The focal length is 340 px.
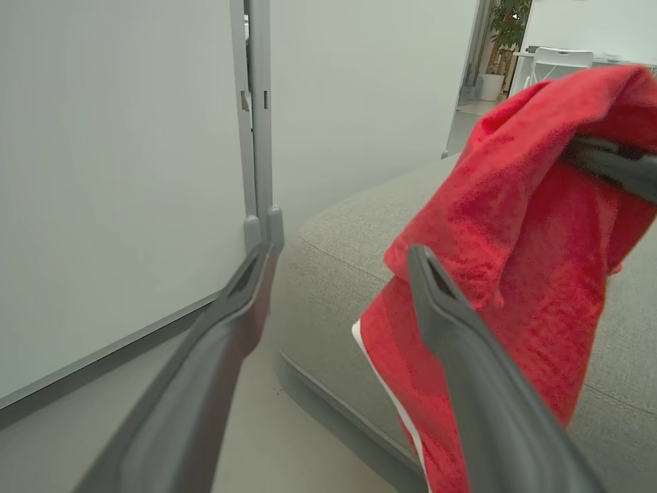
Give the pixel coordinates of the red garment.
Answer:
(523, 233)

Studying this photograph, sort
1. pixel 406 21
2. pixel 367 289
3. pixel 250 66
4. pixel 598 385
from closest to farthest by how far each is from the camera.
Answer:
pixel 598 385 → pixel 367 289 → pixel 250 66 → pixel 406 21

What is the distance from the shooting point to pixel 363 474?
53.9cm

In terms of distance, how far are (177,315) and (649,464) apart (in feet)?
2.547

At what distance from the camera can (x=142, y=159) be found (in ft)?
1.821

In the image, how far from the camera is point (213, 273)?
0.777 meters

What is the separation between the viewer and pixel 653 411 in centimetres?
29.3

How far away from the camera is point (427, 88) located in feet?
3.573

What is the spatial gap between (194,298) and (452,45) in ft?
3.655

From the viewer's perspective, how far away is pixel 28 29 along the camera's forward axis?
38.6 centimetres

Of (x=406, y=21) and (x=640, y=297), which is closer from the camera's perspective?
(x=640, y=297)

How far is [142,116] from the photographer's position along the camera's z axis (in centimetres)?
52.5

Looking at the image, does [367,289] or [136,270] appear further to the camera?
[136,270]

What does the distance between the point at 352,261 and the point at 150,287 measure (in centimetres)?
43.0

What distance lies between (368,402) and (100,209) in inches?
20.27

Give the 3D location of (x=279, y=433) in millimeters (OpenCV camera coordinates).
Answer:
(-83, 321, 583)

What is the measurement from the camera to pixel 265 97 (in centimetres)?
67.2

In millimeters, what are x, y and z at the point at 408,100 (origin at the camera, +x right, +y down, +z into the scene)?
(255, -458, 1041)
